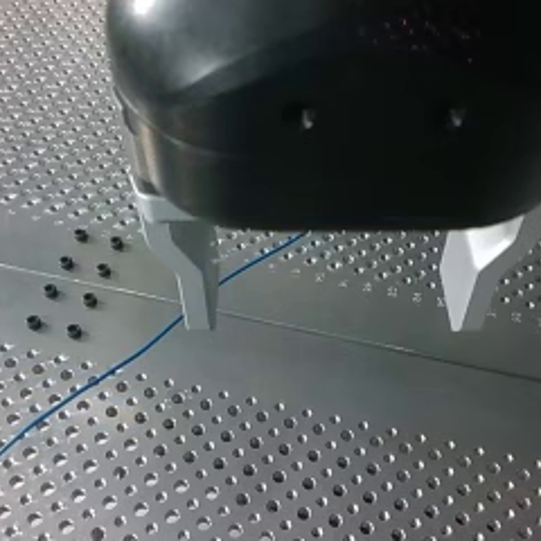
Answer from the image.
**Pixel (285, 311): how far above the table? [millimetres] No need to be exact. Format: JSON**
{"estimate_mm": 0}

